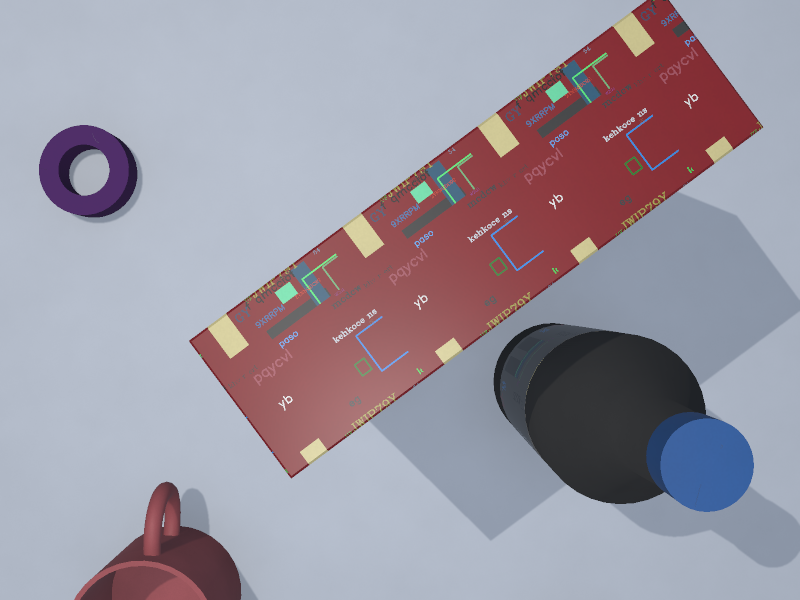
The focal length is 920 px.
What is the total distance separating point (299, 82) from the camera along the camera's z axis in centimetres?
59.6

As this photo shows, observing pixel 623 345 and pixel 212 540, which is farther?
pixel 212 540

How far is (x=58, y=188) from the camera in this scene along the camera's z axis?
1.894ft

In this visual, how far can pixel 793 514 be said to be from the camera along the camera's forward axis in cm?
59.7

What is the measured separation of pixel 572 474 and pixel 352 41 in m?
0.33

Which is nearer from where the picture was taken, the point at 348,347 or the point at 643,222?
the point at 348,347

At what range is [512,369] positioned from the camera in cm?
51.6

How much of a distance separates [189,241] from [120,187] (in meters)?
0.05

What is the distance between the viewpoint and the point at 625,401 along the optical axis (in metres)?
0.36

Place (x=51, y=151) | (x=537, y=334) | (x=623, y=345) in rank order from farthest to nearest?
(x=51, y=151), (x=537, y=334), (x=623, y=345)

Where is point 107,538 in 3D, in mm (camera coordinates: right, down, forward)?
(-189, 154, 597)

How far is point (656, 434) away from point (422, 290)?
0.09 meters

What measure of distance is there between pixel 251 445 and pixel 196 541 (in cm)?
6.8

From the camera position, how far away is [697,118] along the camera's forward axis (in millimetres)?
315

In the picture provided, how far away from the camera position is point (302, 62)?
23.48 inches

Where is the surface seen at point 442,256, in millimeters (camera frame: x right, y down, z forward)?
(15, -15, 315)

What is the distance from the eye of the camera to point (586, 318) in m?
0.60
